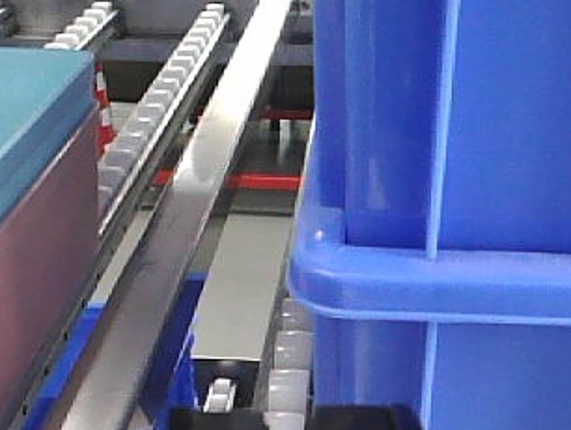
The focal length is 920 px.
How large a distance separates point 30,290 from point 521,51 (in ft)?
1.061

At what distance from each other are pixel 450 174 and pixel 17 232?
0.865 ft

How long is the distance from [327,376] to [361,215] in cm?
6.8

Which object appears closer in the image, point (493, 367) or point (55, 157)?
point (493, 367)

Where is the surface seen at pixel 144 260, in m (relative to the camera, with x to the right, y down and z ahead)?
(-0.086, 0.028, 0.568)

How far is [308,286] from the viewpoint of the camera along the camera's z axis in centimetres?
27.3

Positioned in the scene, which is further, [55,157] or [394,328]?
[55,157]

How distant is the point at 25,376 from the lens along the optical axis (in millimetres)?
491

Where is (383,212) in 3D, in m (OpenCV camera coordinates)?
(0.029, -0.001, 0.276)

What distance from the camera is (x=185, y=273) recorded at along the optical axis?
545mm

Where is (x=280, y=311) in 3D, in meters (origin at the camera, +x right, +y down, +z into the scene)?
(-0.003, 0.061, 0.583)

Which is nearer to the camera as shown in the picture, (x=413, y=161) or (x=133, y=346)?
(x=413, y=161)

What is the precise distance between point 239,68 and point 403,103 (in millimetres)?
670

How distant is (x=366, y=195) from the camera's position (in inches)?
10.77

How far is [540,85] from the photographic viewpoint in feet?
0.828

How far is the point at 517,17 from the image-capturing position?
0.244 metres

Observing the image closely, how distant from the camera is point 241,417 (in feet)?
0.354

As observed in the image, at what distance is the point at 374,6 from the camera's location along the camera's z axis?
0.813ft

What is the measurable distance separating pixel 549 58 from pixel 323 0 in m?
0.064

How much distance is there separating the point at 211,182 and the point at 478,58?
0.420 m

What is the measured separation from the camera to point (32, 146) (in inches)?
18.76
